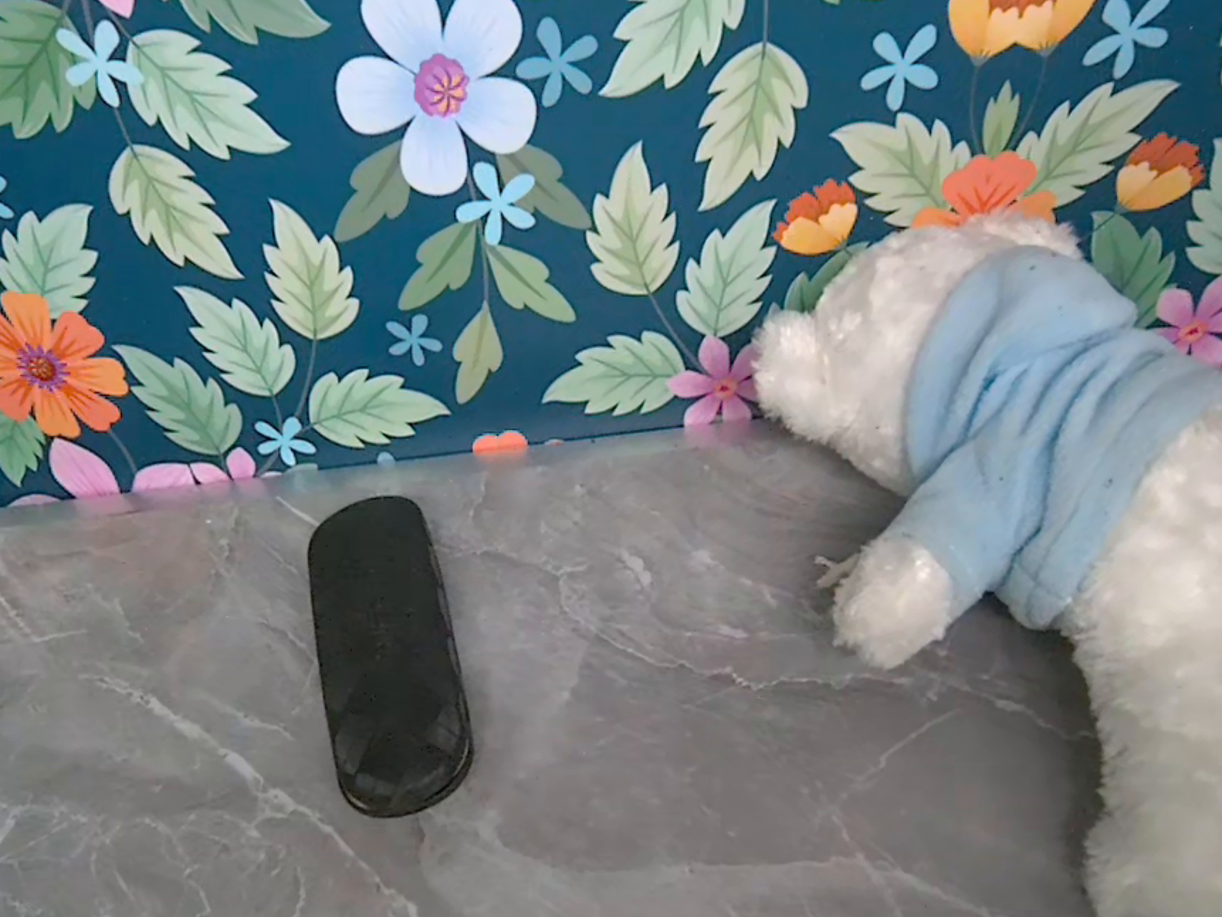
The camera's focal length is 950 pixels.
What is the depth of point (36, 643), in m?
0.493
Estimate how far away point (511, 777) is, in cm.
40.5
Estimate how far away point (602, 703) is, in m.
0.422
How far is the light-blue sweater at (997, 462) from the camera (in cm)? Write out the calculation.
Physical size ≈ 11.5 cm
Edge pixels: (925, 547), (1130, 306)
Size in the image = √((1130 - 925)² + (547 - 306)²) = 316 px
Depth = focal length × physical size / size in the image = 950 × 11.5 / 316 = 34.6 cm
